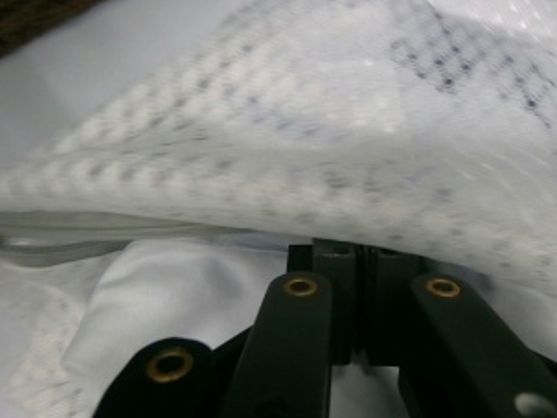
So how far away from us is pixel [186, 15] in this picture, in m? 0.190 m
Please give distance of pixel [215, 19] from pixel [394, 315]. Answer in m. 0.165 m
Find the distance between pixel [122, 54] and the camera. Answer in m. 0.183 m
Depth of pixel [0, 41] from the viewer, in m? 0.175 m
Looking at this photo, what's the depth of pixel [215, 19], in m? 0.191 m
